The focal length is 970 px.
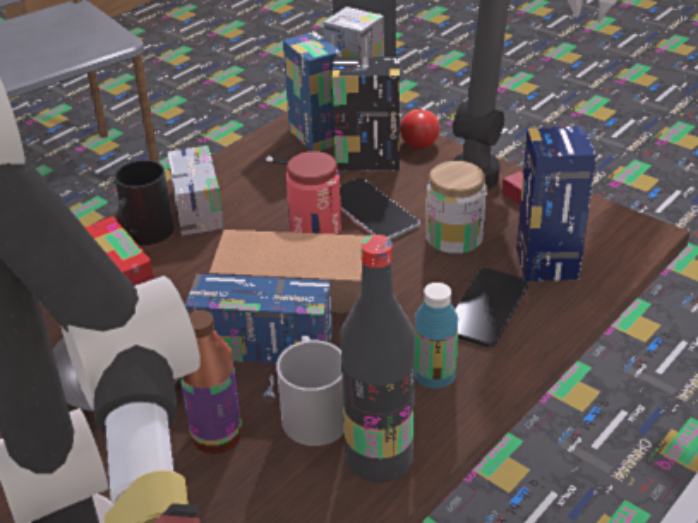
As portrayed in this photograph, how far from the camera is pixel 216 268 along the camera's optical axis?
4.264 ft

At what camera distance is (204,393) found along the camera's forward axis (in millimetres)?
1063

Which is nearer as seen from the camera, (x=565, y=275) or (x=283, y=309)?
(x=283, y=309)

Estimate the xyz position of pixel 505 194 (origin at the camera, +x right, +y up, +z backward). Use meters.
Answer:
(0.239, 0.103, -1.514)

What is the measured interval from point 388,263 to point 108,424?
32.2 centimetres

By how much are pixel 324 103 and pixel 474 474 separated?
2.721ft

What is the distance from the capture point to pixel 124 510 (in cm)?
68.9

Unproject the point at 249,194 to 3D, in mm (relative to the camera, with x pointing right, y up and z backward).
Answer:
(-158, 106, -1539)

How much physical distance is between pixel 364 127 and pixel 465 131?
0.162 meters

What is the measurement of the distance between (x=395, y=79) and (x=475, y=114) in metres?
0.133

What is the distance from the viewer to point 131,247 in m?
1.309

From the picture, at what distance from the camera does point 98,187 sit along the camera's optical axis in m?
2.810

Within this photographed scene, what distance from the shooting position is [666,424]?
2.066m

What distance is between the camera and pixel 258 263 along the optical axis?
1306 millimetres

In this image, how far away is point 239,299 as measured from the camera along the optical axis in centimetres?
120.1
